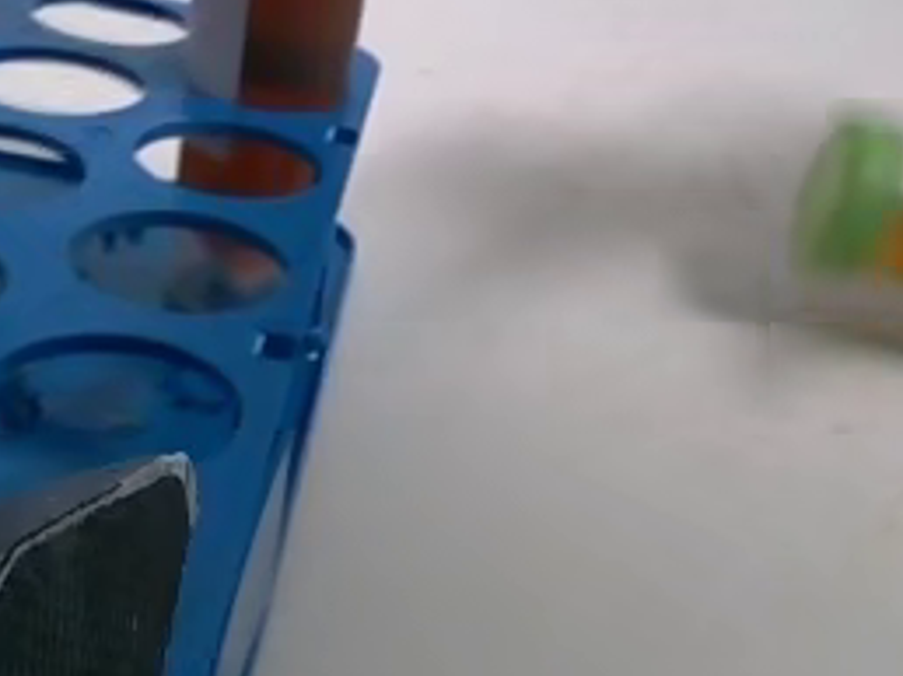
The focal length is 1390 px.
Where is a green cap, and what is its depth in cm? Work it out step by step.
Position in the image: (852, 187)
Endpoints: (840, 271), (865, 119)
Size in pixels = √((865 − 840)² + (271 − 119)²) = 154 px
Actual size ≈ 3.5 cm
Distance = focal length × actual size / size in pixels = 1390 × 3.5 / 154 = 31.6 cm
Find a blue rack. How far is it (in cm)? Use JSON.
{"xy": [43, 316], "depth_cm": 16.4}
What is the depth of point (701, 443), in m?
0.255
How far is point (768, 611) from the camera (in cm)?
21.6
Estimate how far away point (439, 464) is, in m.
0.233
